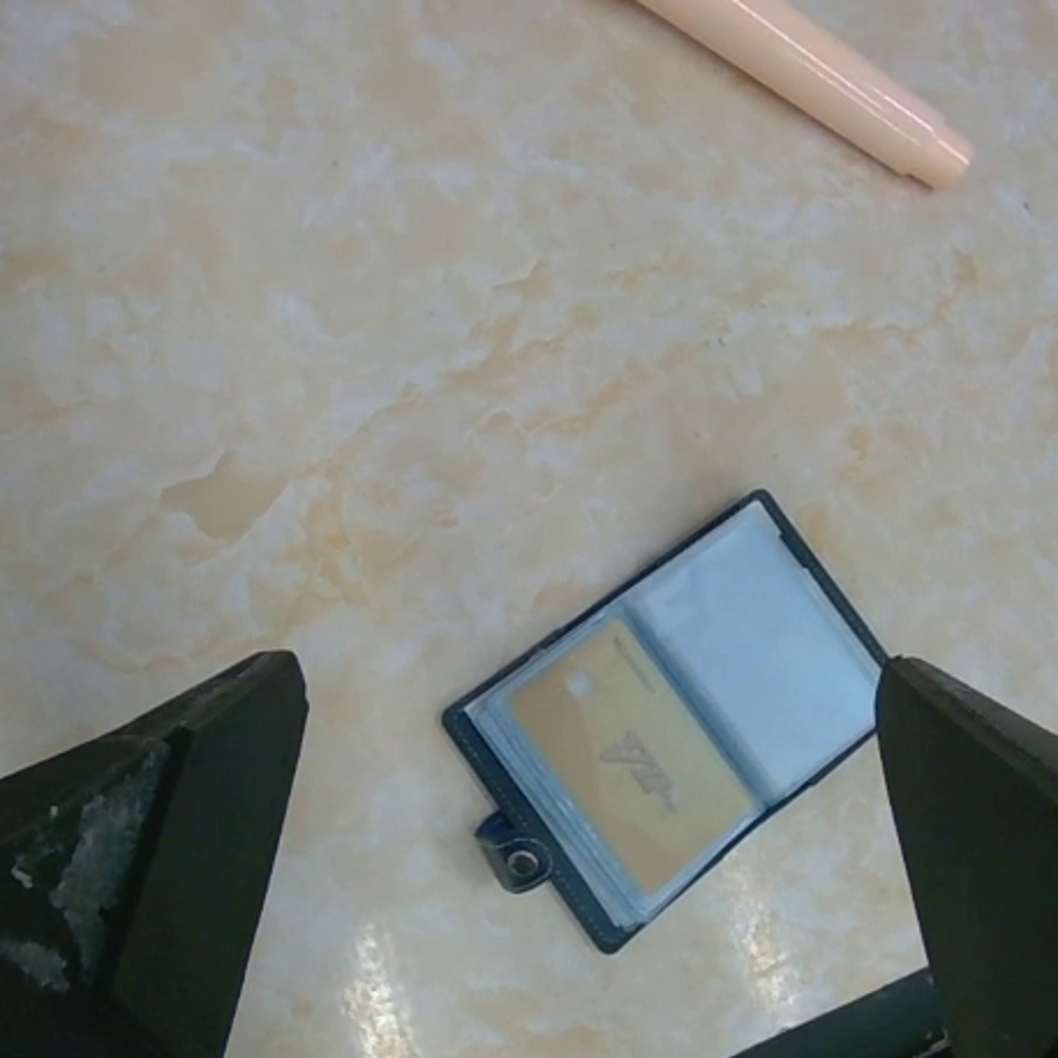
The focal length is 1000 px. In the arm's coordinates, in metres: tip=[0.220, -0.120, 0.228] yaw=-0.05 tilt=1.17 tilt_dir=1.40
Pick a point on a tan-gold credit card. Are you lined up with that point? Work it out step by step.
Tan-gold credit card: pixel (617, 733)
Going straight down, the gripper lands at: (420, 775)
Gap right in the image ≈ 0.067 m
Gap up in the image ≈ 0.015 m
Image right, in the arm's axes = (cos(yaw), sin(yaw)) = (cos(-0.05), sin(-0.05)) = (0.999, -0.050)
Image up, in the arm's axes = (-sin(yaw), cos(yaw)) = (0.050, 0.999)
Move = gap right × image right + gap up × image up = 0.067 × (0.999, -0.050) + 0.015 × (0.050, 0.999) = (0.068, 0.012) m
Target = tip + move = (0.220, -0.120) + (0.068, 0.012) = (0.288, -0.108) m
Length of the move = √(0.068² + 0.012²) = 0.069 m
Lined up (within 0.02 m)? 0.069 ≥ 0.02, so no
